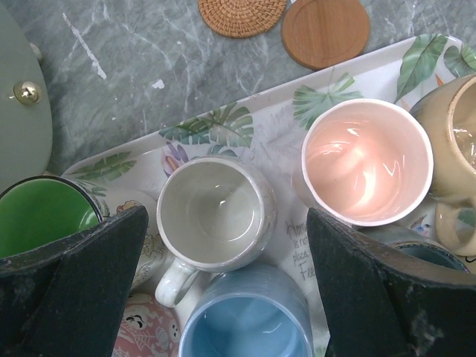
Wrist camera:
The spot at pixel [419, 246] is 9 centimetres above the countertop.
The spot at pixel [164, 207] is 9 centimetres above the countertop.
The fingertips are 15 centimetres off the countertop.
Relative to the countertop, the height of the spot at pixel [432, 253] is 9 centimetres.
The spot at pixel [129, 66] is 0 centimetres above the countertop.
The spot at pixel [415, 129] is 9 centimetres above the countertop.
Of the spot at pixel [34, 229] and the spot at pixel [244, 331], the spot at pixel [244, 331] is lower.
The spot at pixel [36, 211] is 9 centimetres above the countertop.
